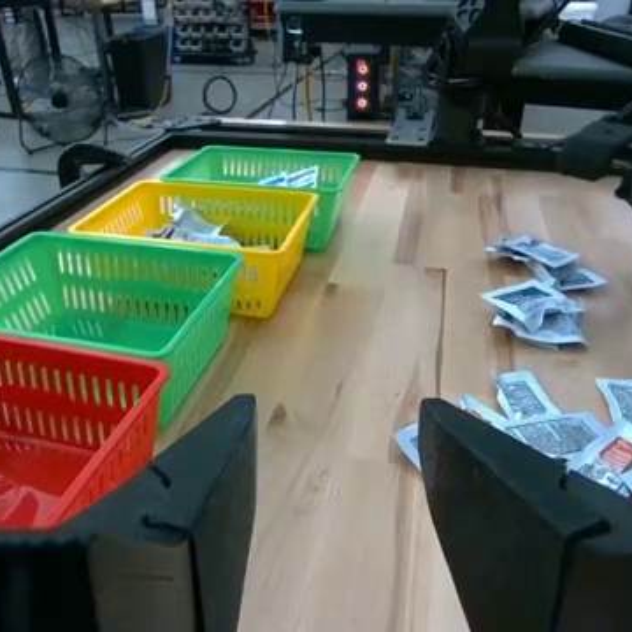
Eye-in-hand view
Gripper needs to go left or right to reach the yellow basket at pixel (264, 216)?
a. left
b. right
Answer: a.
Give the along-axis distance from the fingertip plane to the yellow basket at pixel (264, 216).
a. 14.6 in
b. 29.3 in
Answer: a.
